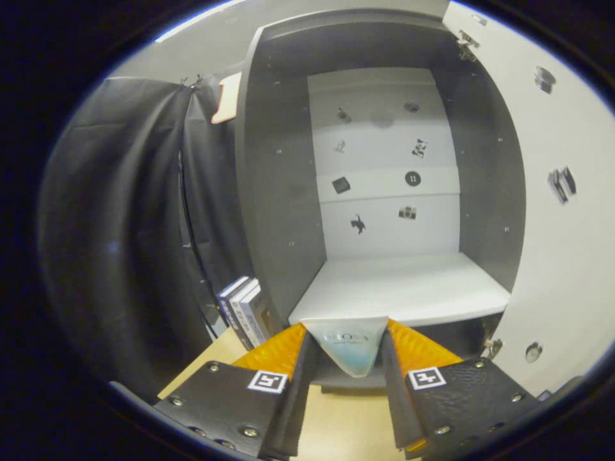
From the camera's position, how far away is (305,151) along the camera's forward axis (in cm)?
19.4

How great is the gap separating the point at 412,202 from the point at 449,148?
83 millimetres

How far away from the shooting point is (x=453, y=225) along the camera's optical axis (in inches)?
6.94

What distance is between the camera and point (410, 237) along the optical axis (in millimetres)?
193

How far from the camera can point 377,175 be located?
197 millimetres

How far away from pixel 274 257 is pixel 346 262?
9.9 centimetres

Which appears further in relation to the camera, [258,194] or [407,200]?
[407,200]

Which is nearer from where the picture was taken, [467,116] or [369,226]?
[467,116]

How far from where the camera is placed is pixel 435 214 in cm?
18.2

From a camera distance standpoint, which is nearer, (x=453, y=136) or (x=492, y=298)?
(x=492, y=298)

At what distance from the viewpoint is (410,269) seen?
0.16 metres

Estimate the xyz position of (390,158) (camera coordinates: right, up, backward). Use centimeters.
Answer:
(8.1, 8.6, -19.1)

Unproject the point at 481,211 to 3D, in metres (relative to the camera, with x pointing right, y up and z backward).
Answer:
(0.139, 0.020, -0.127)

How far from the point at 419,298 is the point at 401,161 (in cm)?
15.3

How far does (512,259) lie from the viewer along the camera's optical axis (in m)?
0.09

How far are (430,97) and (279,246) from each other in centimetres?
24.4

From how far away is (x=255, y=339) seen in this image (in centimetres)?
24.7
